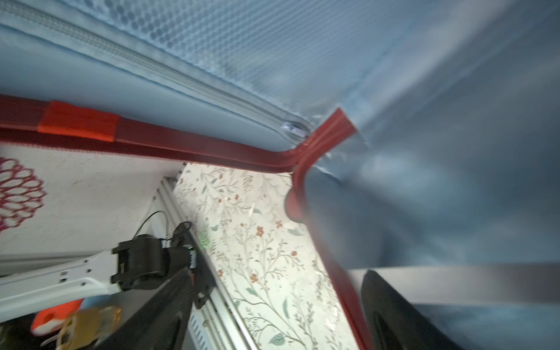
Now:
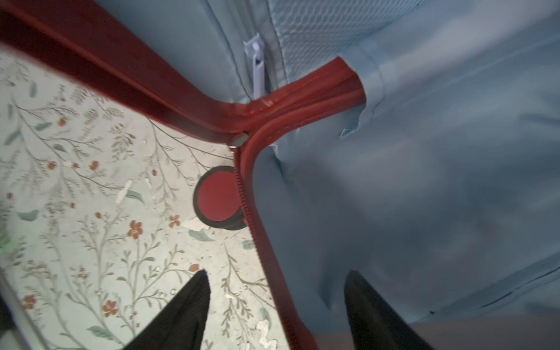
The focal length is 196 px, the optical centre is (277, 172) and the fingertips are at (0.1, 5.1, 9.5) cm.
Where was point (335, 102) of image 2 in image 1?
[340, 134]
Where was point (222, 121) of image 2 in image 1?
[282, 161]
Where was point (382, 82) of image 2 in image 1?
[363, 116]
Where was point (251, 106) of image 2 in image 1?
[298, 148]
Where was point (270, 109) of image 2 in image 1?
[308, 147]
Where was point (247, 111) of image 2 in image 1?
[296, 151]
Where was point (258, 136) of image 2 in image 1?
[302, 164]
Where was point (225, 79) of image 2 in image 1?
[278, 142]
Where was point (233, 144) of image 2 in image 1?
[292, 171]
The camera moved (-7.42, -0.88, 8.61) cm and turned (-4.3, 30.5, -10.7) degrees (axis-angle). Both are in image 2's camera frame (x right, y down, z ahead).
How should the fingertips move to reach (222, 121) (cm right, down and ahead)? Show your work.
In image 1: (282, 161)
Lens distortion: small
Corrected for the turn = (282, 161) rotated by (4.3, -30.5, 10.7) degrees = (172, 134)
Shift in x = 172 - 222 = -50 px
Pixels from centre = 172 - 277 = -105 px
Depth = (focal length * move right - pixels from centre * move ahead) / shift = (196 * (-7.42) - (-105) * 8.61) / (-50) = (-1454.32 - (-904.05)) / (-50) = -550.27 / (-50) = 11.0 cm
Right of the camera ~ -3.1 cm
Down from the camera ~ -2.6 cm
From the fingertips = (right, down, depth) - fingertips = (-3.1, -2.6, 11.0) - (0.1, 5.1, 9.5) = (-3.2, -7.7, 1.5) cm
Between the fingers? no
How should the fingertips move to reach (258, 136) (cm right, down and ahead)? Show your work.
In image 1: (302, 164)
Lens distortion: small
Corrected for the turn = (302, 164) rotated by (4.3, -30.5, 10.7) degrees = (196, 142)
Shift in x = 196 - 258 = -62 px
Pixels from centre = 196 - 277 = -81 px
Depth = (focal length * move right - pixels from centre * move ahead) / shift = (196 * (-7.42) - (-81) * 8.61) / (-62) = (-1454.32 - (-697.41)) / (-62) = -756.91 / (-62) = 12.2 cm
Right of the camera = (x - centre x) * depth / focal length = (258 - 277) * 12.2 / 196 = -1.2 cm
Down from the camera = (y - centre y) * depth / focal length = (136 - 172) * 12.2 / 196 = -2.2 cm
From the fingertips = (right, down, depth) - fingertips = (-1.2, -2.2, 12.2) - (0.1, 5.1, 9.5) = (-1.3, -7.3, 2.7) cm
Between the fingers? no
